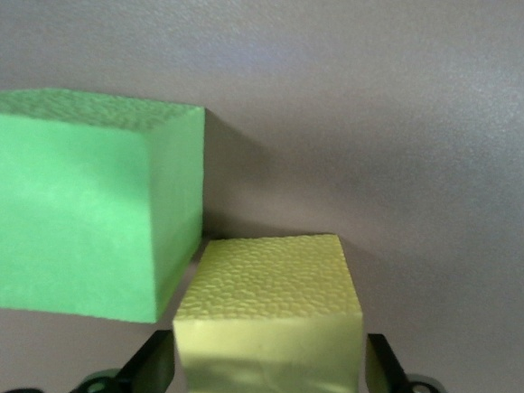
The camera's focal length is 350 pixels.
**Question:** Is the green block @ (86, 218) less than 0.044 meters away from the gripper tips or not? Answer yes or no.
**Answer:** No

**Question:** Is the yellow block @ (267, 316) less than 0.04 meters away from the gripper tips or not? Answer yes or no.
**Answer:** No

